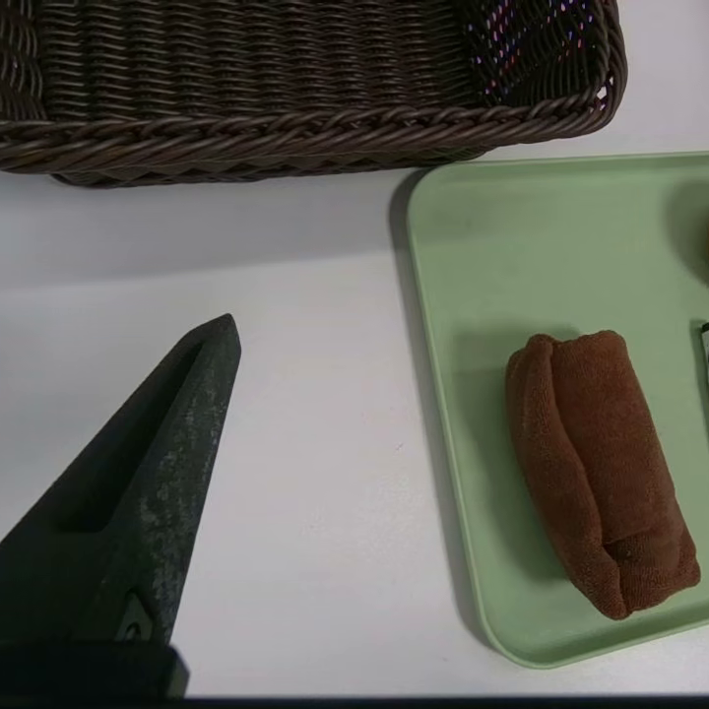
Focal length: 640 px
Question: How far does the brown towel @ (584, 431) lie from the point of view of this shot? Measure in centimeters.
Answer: roughly 28.9 cm

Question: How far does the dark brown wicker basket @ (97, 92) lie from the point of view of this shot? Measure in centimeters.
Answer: roughly 32.4 cm

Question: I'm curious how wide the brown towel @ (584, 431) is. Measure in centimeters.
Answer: roughly 6.3 cm

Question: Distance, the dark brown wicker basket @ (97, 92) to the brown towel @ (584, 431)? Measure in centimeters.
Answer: roughly 29.7 cm

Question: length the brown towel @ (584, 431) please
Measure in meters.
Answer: roughly 0.129 m

